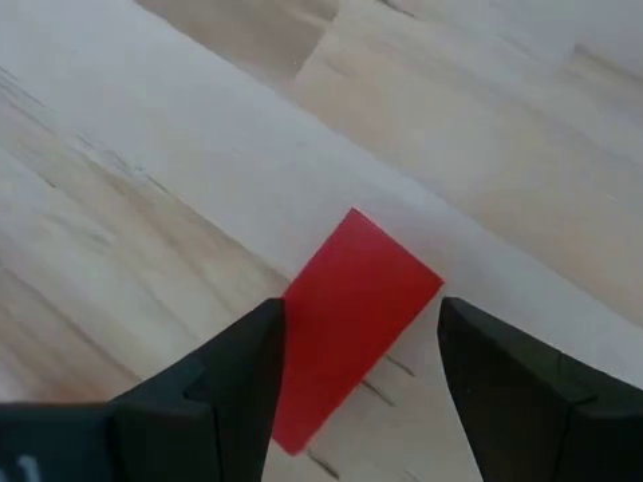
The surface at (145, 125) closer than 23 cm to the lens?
yes

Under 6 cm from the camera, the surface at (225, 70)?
no

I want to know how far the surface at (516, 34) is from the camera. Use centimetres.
The camera is 11.6 cm from the surface at (516, 34).

